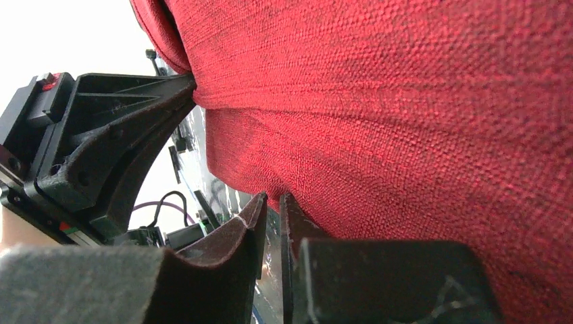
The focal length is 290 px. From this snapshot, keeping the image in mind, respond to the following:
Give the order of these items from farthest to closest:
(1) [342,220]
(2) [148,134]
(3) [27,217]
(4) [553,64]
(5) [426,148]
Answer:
(2) [148,134]
(3) [27,217]
(1) [342,220]
(5) [426,148]
(4) [553,64]

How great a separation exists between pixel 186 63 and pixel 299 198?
0.135 m

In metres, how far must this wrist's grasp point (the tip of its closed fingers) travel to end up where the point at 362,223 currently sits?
0.062

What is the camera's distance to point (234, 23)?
0.398 ft

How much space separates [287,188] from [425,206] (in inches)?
2.94

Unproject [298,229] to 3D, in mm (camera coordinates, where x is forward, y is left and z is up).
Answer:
(95, -4, -21)

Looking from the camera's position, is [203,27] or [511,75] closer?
[511,75]

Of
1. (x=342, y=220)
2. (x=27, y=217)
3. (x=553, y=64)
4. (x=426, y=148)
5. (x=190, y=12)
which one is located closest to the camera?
(x=553, y=64)

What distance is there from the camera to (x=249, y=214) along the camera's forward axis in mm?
113

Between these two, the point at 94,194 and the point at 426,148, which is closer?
the point at 426,148

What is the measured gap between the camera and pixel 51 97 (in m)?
0.164

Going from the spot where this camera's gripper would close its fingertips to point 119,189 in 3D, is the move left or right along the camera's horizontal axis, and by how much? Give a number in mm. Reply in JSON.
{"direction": "left", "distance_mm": 88}

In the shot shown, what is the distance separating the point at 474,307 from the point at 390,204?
0.054 metres

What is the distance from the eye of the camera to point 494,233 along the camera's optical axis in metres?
0.058

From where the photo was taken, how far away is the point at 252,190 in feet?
0.578

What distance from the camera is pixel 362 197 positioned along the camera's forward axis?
93 mm

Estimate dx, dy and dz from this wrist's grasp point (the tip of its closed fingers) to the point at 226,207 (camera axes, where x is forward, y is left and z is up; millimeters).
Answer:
(167, 57, -28)

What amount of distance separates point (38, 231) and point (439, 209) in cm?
17.0

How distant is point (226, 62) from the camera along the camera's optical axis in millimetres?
140

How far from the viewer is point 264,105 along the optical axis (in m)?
0.125

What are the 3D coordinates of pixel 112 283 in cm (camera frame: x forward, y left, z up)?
(3.1, 1.9, -1.3)

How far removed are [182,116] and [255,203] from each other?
0.363 feet

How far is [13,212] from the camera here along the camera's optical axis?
128 millimetres

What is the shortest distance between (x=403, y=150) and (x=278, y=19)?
0.061m

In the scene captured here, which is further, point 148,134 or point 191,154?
point 191,154

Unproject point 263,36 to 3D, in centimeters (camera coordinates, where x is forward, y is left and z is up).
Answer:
(10.9, 0.9, 4.8)

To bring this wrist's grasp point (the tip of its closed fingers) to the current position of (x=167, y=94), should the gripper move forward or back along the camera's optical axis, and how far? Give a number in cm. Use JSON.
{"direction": "forward", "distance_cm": 4.3}
